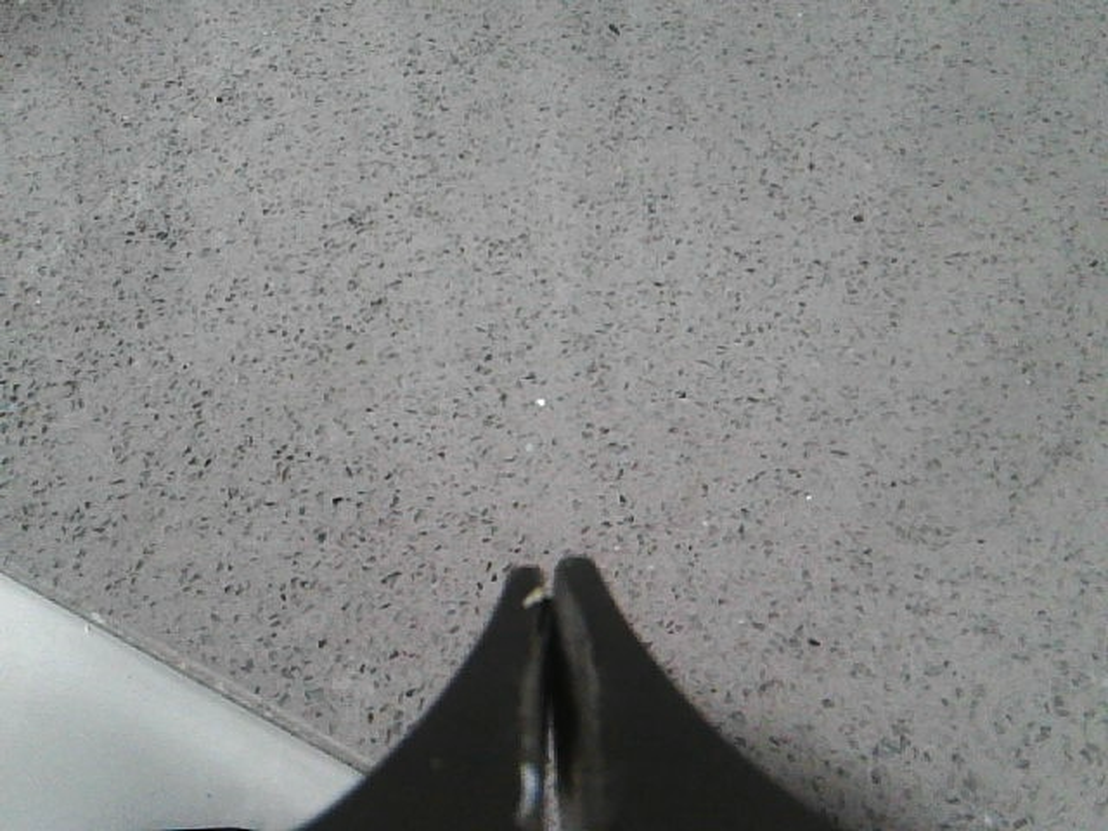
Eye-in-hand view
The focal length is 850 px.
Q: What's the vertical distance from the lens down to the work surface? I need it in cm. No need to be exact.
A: The camera is 22 centimeters above the work surface.
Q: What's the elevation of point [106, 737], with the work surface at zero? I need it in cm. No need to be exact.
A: Point [106, 737] is 0 centimeters above the work surface.
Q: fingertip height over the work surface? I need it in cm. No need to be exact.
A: To bring its tips level with the work surface, the hand must descend 10 centimeters.
